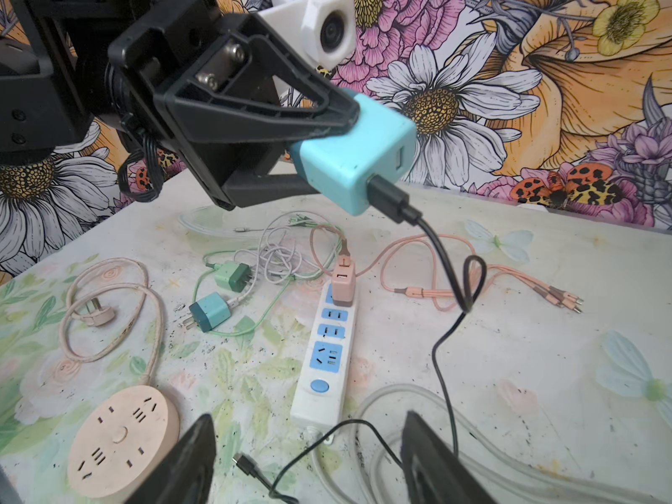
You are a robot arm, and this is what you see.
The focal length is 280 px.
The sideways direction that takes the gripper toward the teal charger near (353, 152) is right.
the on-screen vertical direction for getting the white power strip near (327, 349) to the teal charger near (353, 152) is up
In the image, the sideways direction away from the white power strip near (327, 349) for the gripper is left.
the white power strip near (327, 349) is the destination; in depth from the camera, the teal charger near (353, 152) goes farther
